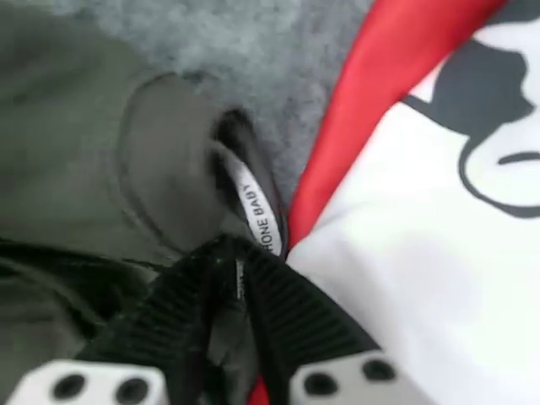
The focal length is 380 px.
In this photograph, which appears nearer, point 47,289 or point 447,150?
point 447,150

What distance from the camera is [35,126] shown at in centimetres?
10.8

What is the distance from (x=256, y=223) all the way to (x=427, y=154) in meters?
0.051

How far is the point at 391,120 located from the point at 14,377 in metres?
0.139

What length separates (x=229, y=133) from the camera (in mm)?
110

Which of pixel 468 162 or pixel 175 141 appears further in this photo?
pixel 175 141

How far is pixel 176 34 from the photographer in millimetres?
102

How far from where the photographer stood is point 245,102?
0.356 ft

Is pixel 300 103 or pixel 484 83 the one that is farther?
pixel 300 103

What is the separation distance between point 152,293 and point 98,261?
0.105 feet

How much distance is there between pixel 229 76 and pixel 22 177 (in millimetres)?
66

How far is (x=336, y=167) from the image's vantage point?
0.349ft

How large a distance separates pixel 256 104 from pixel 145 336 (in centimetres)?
6.7

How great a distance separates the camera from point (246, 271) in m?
0.114

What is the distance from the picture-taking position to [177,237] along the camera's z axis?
0.389 ft

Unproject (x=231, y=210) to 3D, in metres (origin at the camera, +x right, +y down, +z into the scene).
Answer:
(-0.010, 0.004, 0.117)

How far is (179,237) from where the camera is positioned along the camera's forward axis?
0.119 metres

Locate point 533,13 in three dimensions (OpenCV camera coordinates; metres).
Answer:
(0.058, -0.039, 0.082)

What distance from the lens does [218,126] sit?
11.0 centimetres

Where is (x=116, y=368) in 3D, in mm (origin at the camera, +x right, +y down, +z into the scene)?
(-29, 34, 75)

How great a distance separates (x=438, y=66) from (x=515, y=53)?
0.054 feet
